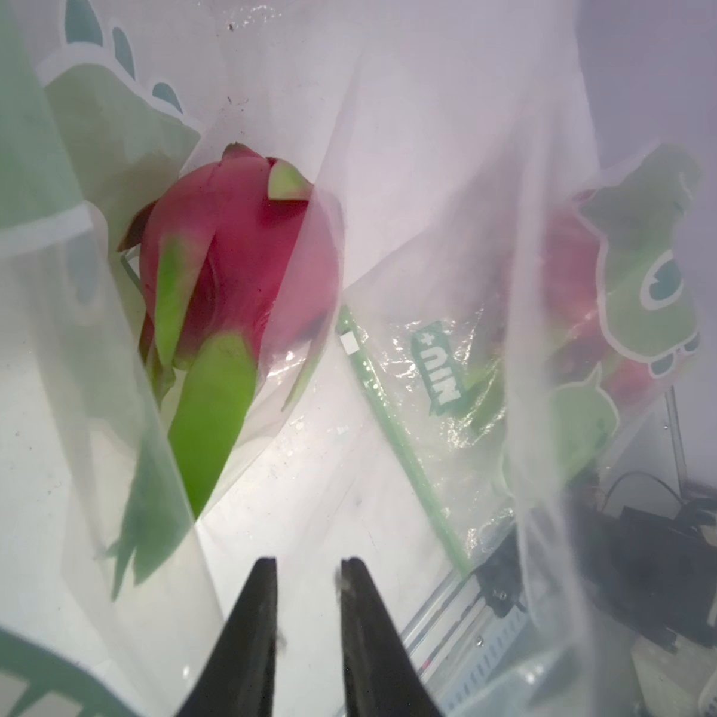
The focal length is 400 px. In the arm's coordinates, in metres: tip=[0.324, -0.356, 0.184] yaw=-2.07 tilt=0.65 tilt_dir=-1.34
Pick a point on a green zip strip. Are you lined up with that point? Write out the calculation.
Green zip strip: pixel (385, 409)
Spot straight below the gripper: (178, 432)
Error right in the image ~ 0.149 m
Error up in the image ~ -0.002 m
Image right, in the arm's axes = (cos(yaw), sin(yaw)) = (cos(-2.07), sin(-2.07)) = (-0.479, -0.878)
Image up, in the arm's axes = (-sin(yaw), cos(yaw)) = (0.878, -0.479)
Move = error right * image right + error up * image up = 0.149 * (-0.479, -0.878) + (-0.002) * (0.878, -0.479) = (-0.073, -0.130) m
New position = tip + move = (0.324, -0.356) + (-0.073, -0.130) = (0.251, -0.486) m
Length of the move = sqrt((-0.073)**2 + (-0.130)**2) = 0.149 m
Lined up (within 0.02 m)? 0.149 >= 0.02, so no
